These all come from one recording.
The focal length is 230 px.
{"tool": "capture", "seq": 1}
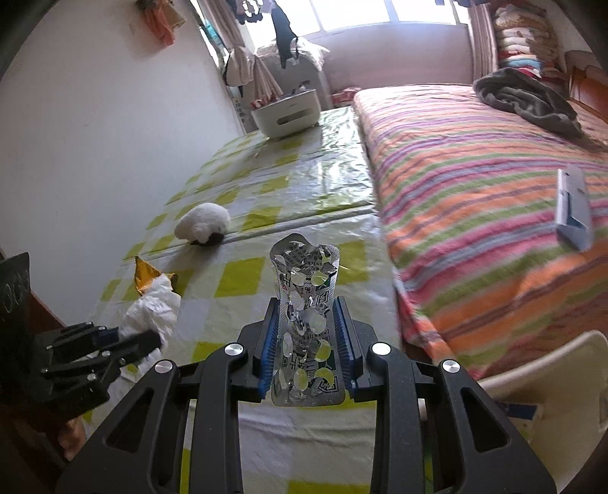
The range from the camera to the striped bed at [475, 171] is 25.4 centimetres.
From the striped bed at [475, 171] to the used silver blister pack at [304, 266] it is 29.9 centimetres.
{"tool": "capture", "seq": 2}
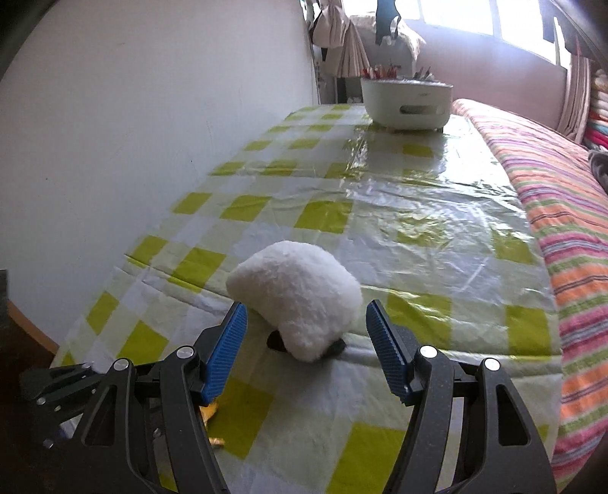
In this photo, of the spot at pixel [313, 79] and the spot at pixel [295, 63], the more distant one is the spot at pixel [313, 79].
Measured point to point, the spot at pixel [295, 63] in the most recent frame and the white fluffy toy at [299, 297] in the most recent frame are 123.1 centimetres apart.
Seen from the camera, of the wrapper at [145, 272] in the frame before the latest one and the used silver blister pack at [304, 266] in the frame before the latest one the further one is the wrapper.
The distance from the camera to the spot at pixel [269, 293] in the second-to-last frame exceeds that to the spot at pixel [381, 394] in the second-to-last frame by 16.6 centimetres.
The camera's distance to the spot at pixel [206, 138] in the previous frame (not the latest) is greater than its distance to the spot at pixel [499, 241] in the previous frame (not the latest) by 89.8 centimetres.
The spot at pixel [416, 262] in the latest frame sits 19.8 centimetres from the camera.
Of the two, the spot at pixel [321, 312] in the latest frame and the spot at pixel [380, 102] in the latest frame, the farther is the spot at pixel [380, 102] in the latest frame.
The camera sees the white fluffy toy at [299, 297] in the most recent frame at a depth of 14.0 centimetres.
